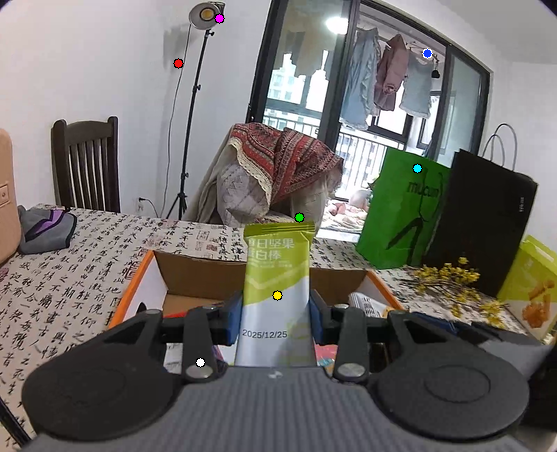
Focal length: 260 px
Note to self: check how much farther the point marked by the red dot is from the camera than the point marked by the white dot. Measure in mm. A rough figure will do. 1277 millimeters
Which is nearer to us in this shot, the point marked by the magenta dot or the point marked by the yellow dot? the point marked by the yellow dot
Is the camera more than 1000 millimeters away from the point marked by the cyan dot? no
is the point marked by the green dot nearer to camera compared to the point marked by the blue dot yes
